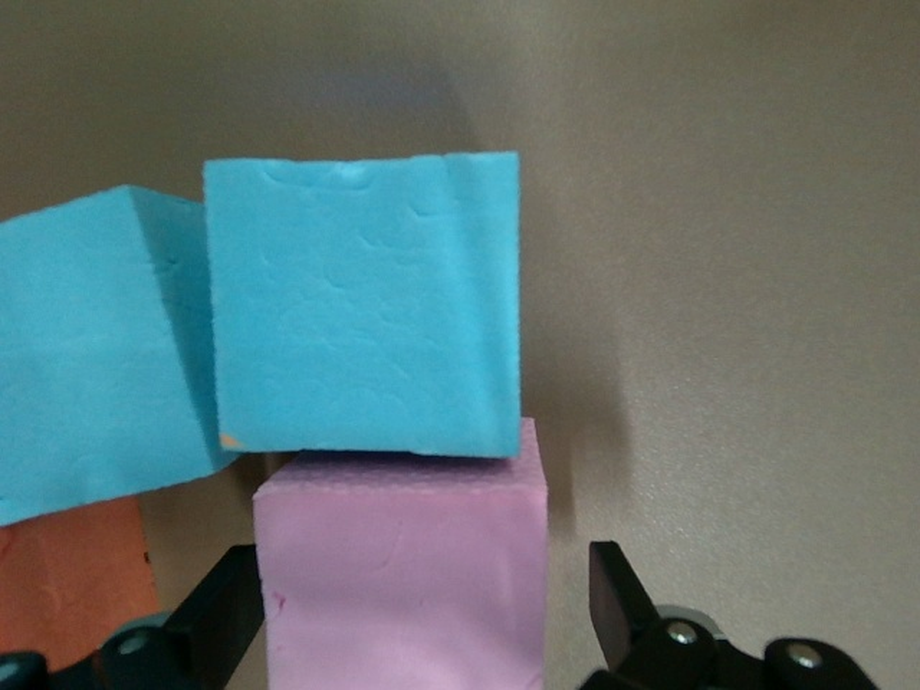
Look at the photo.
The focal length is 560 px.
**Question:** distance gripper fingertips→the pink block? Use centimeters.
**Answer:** 5.4

